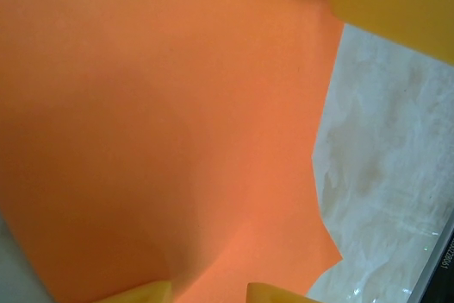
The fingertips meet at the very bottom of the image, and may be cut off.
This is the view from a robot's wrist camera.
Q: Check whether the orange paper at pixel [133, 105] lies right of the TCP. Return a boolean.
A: False
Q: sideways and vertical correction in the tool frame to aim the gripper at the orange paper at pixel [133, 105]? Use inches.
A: 0.7 inches to the left, 2.0 inches up.
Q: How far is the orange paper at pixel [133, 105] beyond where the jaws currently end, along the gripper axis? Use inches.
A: Around 0.3 inches.
